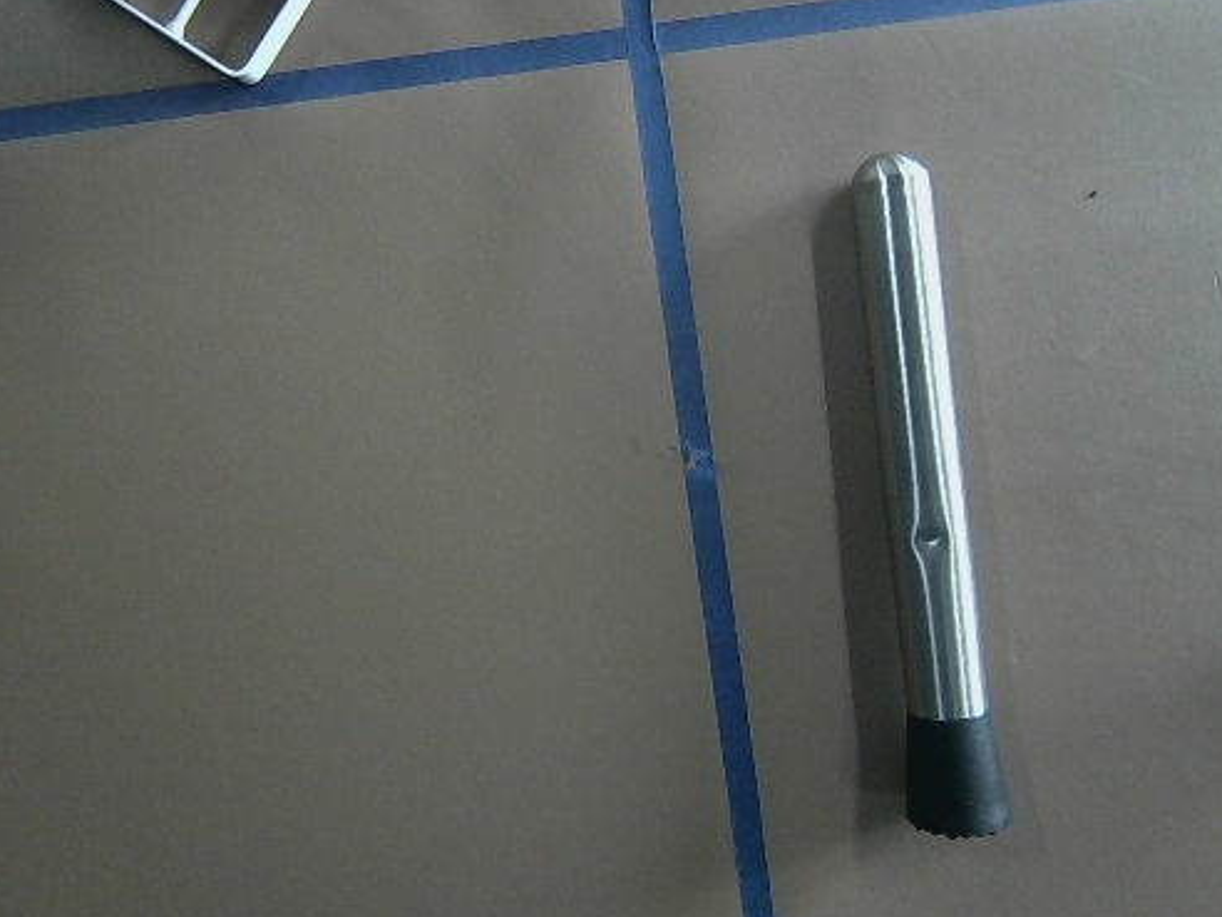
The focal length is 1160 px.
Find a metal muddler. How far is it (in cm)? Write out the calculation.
Location: (954, 766)
Edge pixels: (876, 158), (961, 836)
Span in pixels = √((961 - 876)² + (836 - 158)²) = 683 px
Actual span ≈ 20.9 cm
Depth = focal length × actual span / span in pixels = 1160 × 20.9 / 683 = 35.5 cm
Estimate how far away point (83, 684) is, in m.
0.36
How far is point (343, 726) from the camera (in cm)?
36.6
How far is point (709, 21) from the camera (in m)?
0.36
